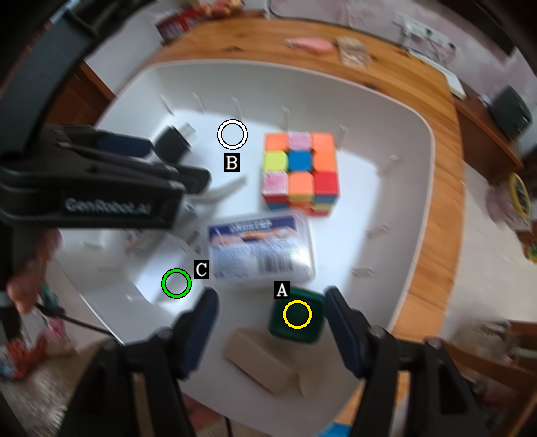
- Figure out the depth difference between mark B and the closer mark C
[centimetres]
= 4.7
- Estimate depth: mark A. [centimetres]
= 13.0
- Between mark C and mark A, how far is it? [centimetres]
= 10.3
